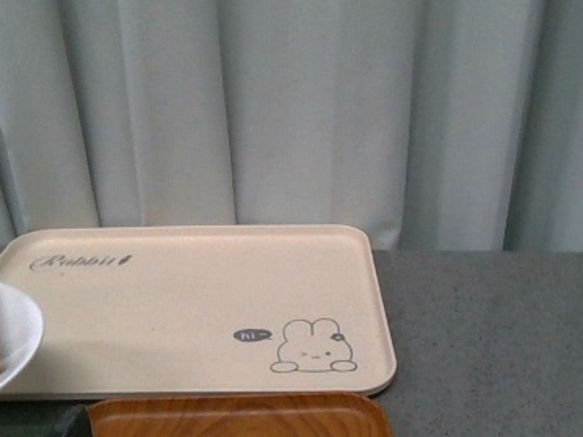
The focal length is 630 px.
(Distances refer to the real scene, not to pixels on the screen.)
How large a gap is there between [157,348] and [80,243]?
206mm

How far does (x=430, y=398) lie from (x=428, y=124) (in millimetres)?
290

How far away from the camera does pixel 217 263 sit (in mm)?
621

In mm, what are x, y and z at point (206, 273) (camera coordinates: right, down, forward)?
(-83, 54, 606)

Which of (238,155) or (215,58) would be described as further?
(238,155)

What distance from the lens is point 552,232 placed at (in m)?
0.666

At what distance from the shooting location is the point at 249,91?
60.9 centimetres

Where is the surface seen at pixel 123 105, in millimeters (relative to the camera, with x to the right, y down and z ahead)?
(-164, -109, 618)

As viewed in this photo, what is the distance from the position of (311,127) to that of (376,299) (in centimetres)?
18.4

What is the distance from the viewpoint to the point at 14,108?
1.943ft

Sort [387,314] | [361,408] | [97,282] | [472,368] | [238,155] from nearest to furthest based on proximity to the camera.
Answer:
[361,408] → [472,368] → [387,314] → [97,282] → [238,155]

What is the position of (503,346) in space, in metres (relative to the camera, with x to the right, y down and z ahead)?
(0.174, 0.105, 0.505)

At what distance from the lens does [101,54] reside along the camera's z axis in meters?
0.599

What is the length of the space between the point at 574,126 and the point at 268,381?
38.9 cm

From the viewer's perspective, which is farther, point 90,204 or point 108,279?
point 90,204

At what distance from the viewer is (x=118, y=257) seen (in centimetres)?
63.2

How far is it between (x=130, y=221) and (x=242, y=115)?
0.555 feet

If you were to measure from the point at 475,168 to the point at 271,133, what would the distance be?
0.205 metres

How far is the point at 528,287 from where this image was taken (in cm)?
58.8

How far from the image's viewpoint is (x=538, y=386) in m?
0.461

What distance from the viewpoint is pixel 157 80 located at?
58.5 cm

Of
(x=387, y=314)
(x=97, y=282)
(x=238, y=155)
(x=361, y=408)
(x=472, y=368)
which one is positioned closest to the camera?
(x=361, y=408)

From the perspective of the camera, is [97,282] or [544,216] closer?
[97,282]
